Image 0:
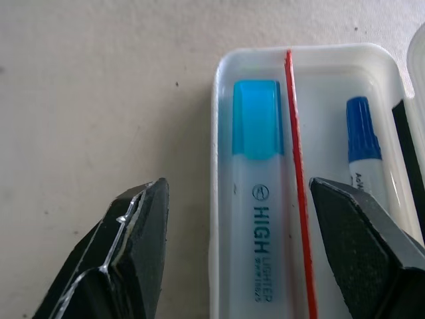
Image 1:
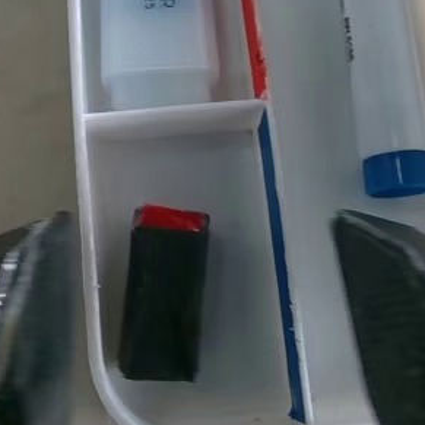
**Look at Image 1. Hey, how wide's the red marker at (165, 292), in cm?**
1.4 centimeters

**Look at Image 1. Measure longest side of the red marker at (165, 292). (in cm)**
3.2 centimeters

